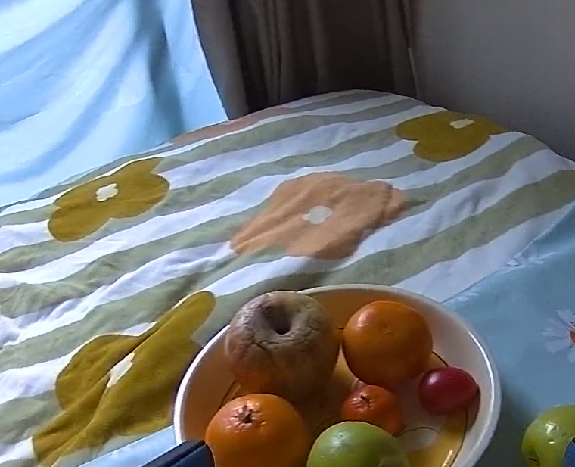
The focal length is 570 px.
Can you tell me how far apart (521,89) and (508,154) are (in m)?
0.348

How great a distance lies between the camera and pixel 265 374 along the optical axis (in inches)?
12.86

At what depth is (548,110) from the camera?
3.747ft

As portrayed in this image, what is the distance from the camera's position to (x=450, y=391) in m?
0.315

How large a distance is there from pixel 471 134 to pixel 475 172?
0.548 feet

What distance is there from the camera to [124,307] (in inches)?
32.58

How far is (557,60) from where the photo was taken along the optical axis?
41.82 inches

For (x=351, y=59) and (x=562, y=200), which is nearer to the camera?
(x=562, y=200)

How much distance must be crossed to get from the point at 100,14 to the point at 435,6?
89.0 centimetres

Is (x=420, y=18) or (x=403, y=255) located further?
(x=420, y=18)

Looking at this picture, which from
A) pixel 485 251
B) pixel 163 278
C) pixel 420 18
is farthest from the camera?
pixel 420 18

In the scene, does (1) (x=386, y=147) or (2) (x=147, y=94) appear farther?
(2) (x=147, y=94)

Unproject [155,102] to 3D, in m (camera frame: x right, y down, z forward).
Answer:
(-0.388, -0.382, 1.579)

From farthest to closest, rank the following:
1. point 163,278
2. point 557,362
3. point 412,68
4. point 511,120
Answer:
point 412,68 > point 511,120 > point 163,278 > point 557,362

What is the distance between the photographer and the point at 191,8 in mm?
1417

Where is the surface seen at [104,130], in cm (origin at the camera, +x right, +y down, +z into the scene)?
(-52.6, -30.0, 153.4)

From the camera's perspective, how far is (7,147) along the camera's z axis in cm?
142.5

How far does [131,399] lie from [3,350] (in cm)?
31.8

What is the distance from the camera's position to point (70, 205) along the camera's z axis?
1.126m

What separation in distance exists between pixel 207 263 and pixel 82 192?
0.442m

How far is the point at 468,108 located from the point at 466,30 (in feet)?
0.702

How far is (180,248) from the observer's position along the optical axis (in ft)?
3.058

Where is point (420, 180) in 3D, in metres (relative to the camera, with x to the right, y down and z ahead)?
(0.232, -0.096, 0.980)
